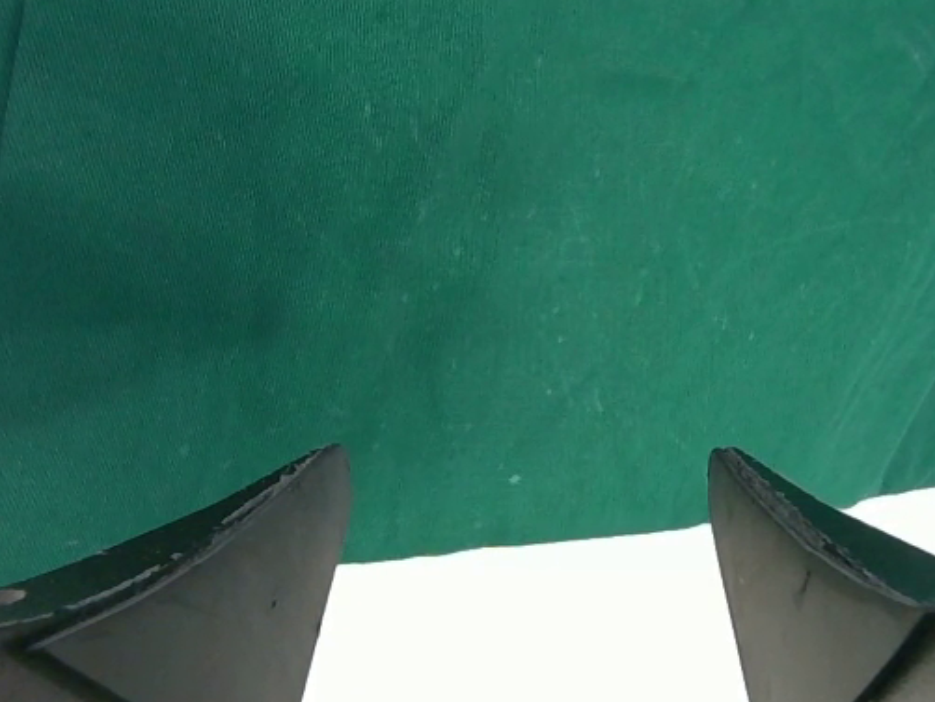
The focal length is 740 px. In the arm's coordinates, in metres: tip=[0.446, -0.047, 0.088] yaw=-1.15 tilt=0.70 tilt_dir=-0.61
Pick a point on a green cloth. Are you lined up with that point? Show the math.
Green cloth: pixel (535, 213)
Going straight down, the gripper lands at: (398, 337)
Offset right in the image ~ 0.044 m
Offset up in the image ~ 0.025 m
Image right, in the arm's axes = (cos(yaw), sin(yaw)) = (cos(-1.15), sin(-1.15)) = (0.408, -0.913)
Image up, in the arm's axes = (-sin(yaw), cos(yaw)) = (0.913, 0.408)
Move = offset right * image right + offset up * image up = 0.044 * (0.408, -0.913) + 0.025 * (0.913, 0.408) = (0.041, -0.030) m
Target = tip + move = (0.446, -0.047) + (0.041, -0.030) = (0.487, -0.077) m
Distance to move = sqrt(0.041**2 + (-0.030)**2) = 0.051 m
Lined up (within 0.02 m)? 0.051 >= 0.02, so no
